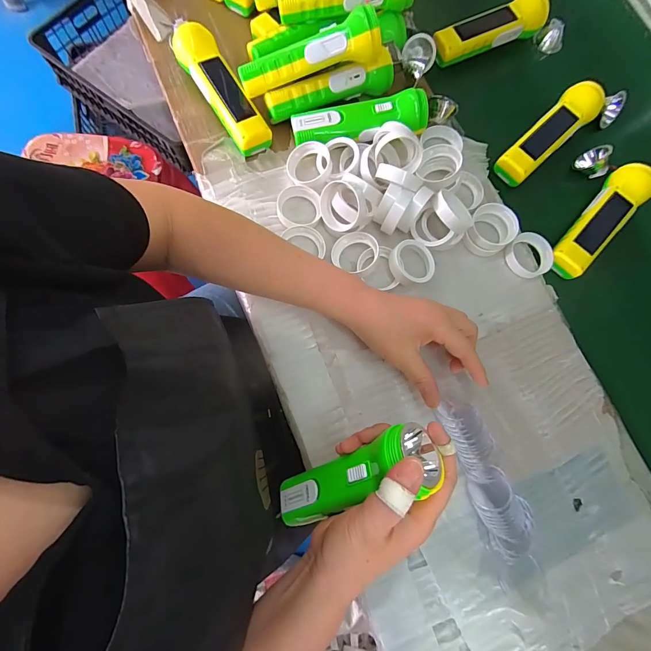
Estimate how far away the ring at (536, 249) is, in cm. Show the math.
Opposite edges: (504, 255), (553, 255)
True size ≈ 5.8 cm
Size in pixels = 553 - 504 = 49 px
Focal length ≈ 350 px
Distance from the camera = focal length · true size / size in pixels = 350 · 5.8 / 49 = 41.4 cm
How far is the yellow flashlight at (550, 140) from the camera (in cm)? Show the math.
Opposite edges: (498, 177), (601, 85)
True size ≈ 17.2 cm
Size in pixels = √((601 - 498)² + (177 - 85)²) = 138 px
Distance from the camera = focal length · true size / size in pixels = 350 · 17.2 / 138 = 43.6 cm
